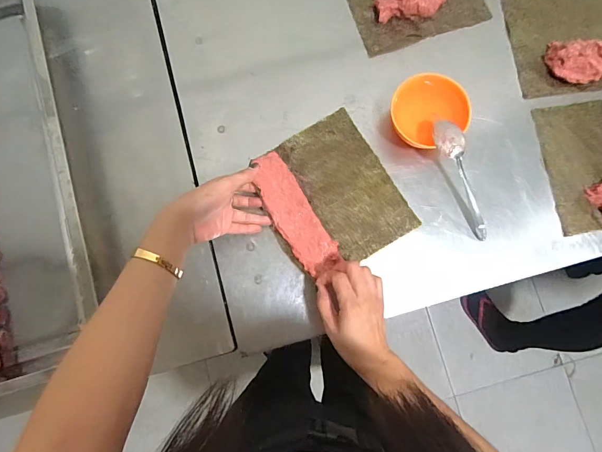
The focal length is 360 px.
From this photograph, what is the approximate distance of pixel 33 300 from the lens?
52.3 cm

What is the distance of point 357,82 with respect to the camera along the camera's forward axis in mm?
527

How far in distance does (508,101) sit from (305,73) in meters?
0.302

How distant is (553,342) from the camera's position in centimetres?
101.4

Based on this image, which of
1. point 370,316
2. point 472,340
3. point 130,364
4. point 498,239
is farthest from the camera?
point 472,340

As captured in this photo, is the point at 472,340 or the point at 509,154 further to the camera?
the point at 472,340

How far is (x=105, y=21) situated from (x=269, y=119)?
1.001ft

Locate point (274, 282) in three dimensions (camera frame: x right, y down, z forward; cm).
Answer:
(-3.7, 7.6, 48.5)

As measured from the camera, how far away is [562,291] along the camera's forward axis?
3.966 feet

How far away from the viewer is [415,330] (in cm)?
126.7

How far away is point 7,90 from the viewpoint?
52.5 cm

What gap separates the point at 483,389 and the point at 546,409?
217mm

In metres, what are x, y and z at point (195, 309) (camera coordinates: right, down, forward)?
(-0.144, 0.112, 0.486)

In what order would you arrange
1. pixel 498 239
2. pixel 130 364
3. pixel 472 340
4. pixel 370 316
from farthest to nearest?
pixel 472 340, pixel 498 239, pixel 370 316, pixel 130 364

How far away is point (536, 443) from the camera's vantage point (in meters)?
1.211

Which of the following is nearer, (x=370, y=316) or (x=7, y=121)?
(x=370, y=316)

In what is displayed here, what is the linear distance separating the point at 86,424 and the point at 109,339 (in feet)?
0.200

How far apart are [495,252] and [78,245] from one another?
54.6cm

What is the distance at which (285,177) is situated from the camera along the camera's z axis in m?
0.491

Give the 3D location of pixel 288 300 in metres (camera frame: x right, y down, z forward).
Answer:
(-0.017, 0.100, 0.484)

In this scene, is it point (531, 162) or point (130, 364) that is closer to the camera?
point (130, 364)

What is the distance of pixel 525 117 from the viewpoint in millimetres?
518

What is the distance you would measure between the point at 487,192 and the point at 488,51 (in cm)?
21.5
